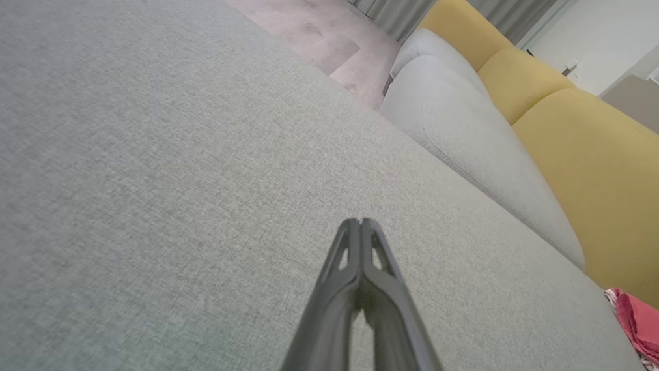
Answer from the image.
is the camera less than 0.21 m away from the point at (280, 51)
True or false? False.
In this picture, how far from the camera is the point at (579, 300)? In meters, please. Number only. 0.344
